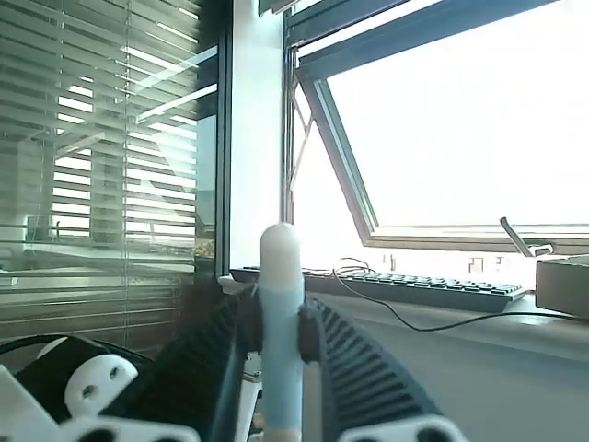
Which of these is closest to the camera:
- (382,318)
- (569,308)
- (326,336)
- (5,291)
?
(326,336)

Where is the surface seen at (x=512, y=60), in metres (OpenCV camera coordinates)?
(0.349, -0.272, 0.705)

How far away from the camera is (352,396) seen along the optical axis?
0.279ft

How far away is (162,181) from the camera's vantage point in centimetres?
76.0

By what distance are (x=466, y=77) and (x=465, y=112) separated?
63mm

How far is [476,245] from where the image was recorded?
32.75 inches

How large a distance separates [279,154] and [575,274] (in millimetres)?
632

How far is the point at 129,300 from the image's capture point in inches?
27.83

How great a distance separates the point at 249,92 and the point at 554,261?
64.8cm

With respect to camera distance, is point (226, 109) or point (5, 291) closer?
point (5, 291)

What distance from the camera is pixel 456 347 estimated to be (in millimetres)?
478

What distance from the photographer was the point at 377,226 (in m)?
1.006

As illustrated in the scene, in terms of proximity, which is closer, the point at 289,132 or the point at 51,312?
the point at 51,312

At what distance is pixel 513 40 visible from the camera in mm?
694

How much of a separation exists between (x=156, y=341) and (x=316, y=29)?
2.295 feet

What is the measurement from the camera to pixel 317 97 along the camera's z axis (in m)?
0.943

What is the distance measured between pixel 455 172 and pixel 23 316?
78.3 centimetres

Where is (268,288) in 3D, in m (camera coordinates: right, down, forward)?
(-0.011, 0.020, 0.120)

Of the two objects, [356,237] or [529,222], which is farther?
[356,237]

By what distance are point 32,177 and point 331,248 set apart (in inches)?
24.12

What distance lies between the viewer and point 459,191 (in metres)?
0.842

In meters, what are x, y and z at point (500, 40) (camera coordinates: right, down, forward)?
(0.330, -0.307, 0.706)

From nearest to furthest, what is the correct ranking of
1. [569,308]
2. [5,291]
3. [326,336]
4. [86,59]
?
1. [326,336]
2. [569,308]
3. [5,291]
4. [86,59]
